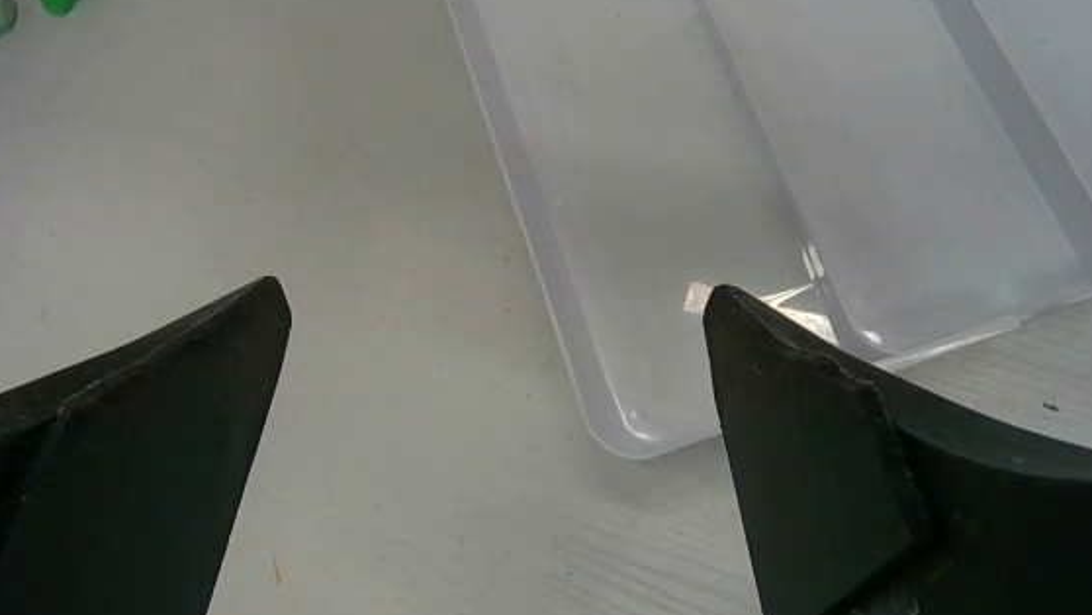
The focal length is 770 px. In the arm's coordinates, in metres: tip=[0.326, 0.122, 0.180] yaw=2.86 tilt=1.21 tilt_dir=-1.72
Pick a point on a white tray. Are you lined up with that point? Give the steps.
White tray: pixel (914, 165)
Going straight down, the gripper lands at: (652, 380)
Gap right in the picture ≈ 0.101 m
Gap up in the picture ≈ 0.074 m
Picture right, in the arm's axes = (cos(yaw), sin(yaw)) = (cos(2.86), sin(2.86)) = (-0.961, 0.278)
Picture up, in the arm's axes = (-sin(yaw), cos(yaw)) = (-0.278, -0.961)
Move = gap right × picture right + gap up × picture up = 0.101 × (-0.961, 0.278) + 0.074 × (-0.278, -0.961) = (-0.118, -0.043) m
Target = tip + move = (0.326, 0.122) + (-0.118, -0.043) = (0.208, 0.079) m
Length of the move = √((-0.118)² + (-0.043)²) = 0.126 m
Lined up (within 0.02 m)? 0.126 ≥ 0.02, so no
